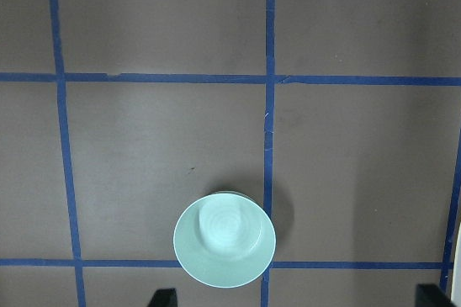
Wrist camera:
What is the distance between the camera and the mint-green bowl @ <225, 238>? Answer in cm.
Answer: Approximately 50.0 cm.
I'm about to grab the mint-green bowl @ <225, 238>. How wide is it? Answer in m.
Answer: Approximately 0.118 m.
